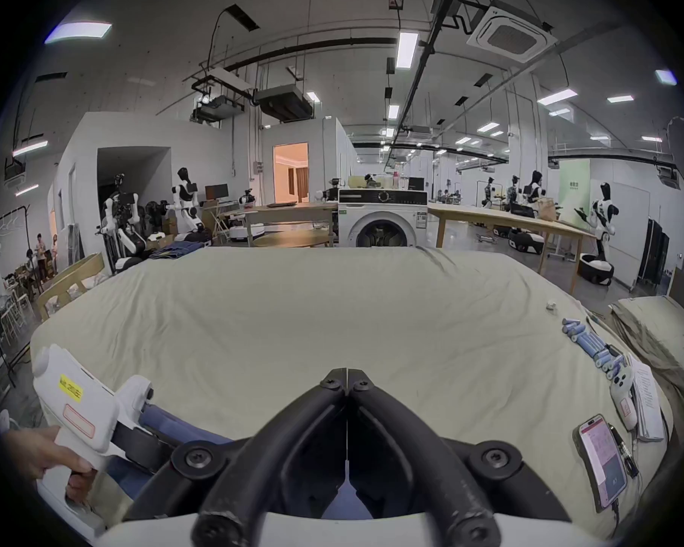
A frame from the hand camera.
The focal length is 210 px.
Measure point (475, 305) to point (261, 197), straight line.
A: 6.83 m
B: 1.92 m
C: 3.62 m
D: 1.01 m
A
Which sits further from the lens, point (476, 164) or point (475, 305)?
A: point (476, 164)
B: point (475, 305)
A
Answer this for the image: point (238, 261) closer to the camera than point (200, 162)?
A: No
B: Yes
B
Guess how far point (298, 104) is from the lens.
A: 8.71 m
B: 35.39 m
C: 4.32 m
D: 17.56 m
C
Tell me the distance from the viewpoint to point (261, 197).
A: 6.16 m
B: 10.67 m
A
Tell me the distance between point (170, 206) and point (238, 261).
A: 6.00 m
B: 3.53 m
B
